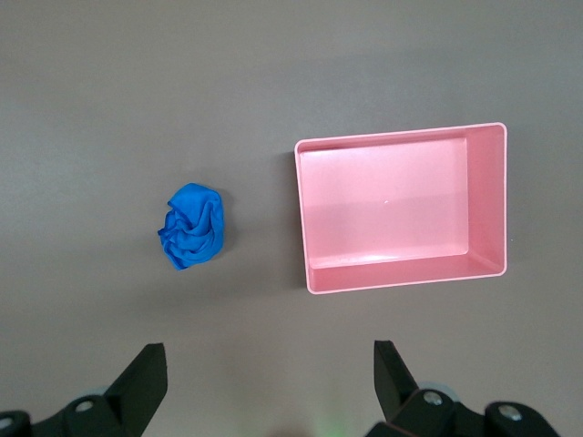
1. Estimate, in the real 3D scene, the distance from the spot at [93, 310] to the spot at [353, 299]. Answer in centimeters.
roughly 49.0 centimeters
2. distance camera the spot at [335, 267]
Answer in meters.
Close to 0.649 meters.
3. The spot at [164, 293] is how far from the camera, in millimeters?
It's about 655 millimeters away.
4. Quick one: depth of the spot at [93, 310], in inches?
25.9 inches.
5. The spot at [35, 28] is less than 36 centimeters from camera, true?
No.
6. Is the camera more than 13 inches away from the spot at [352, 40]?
Yes.
